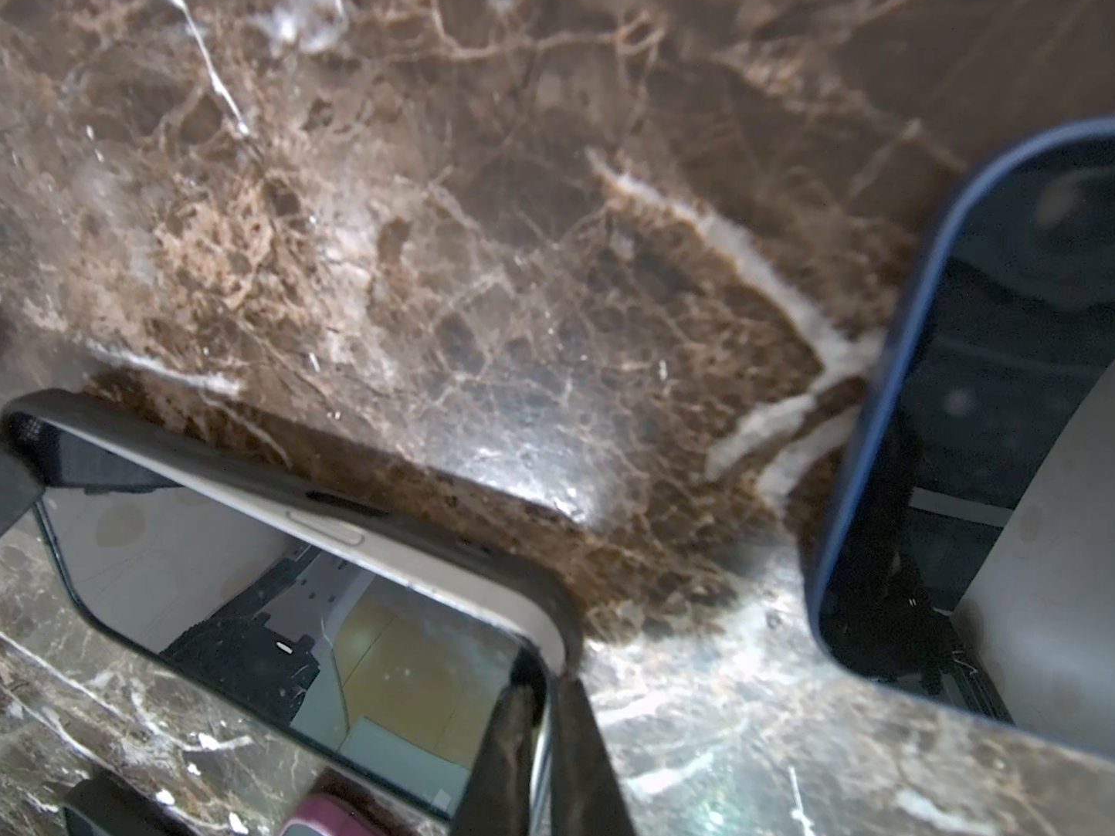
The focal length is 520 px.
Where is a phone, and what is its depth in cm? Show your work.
Position in the image: (1045, 577)
Edge pixels: (1045, 134), (1045, 736)
Apparent size = 736 - 134 = 602 px
True size: about 7.4 cm
Distance = focal length * true size / apparent size = 520 * 7.4 / 602 = 6.4 cm
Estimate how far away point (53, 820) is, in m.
0.261
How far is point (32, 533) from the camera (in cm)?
16.8
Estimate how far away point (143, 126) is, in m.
0.100
